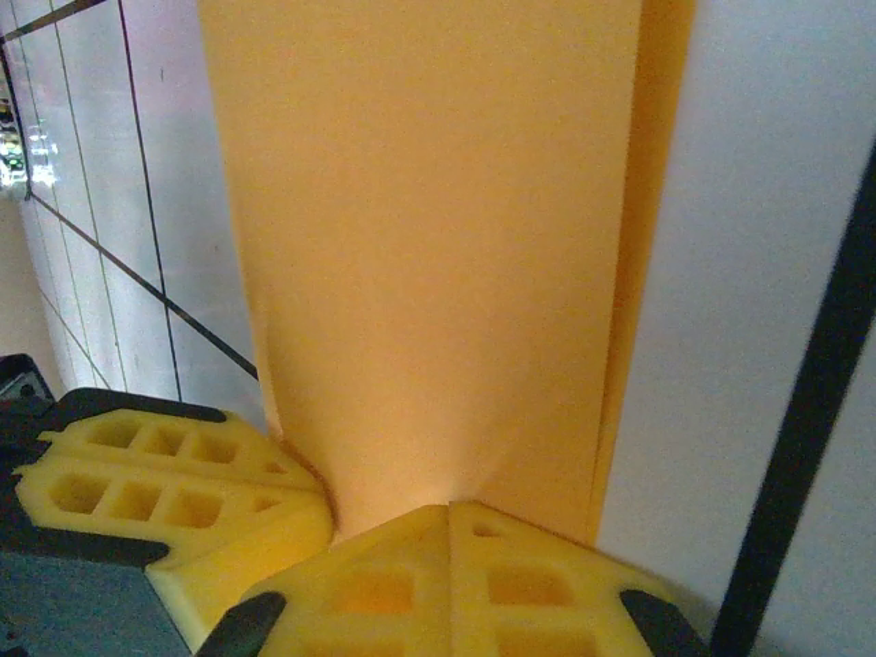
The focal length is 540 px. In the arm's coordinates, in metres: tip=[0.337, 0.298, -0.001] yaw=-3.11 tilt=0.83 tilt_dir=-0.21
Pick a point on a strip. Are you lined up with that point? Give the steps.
Strip: at (846, 308)
Going straight down, the gripper lands at: (458, 528)
Offset right in the picture ≈ 0.049 m
Offset up in the picture ≈ 0.047 m
Picture right, in the arm's axes = (cos(yaw), sin(yaw)) = (cos(-3.11), sin(-3.11)) = (-1.000, -0.032)
Picture up, in the arm's axes = (-sin(yaw), cos(yaw)) = (0.032, -1.000)
Move = offset right · picture right + offset up · picture up = 0.049 · (-1.000, -0.032) + 0.047 · (0.032, -1.000) = (-0.047, -0.049) m
Target = tip + move = (0.337, 0.298) + (-0.047, -0.049) = (0.290, 0.249) m
Length of the move = √((-0.047)² + (-0.049)²) = 0.068 m
Lined up (within 0.02 m)? 0.068 ≥ 0.02, so no
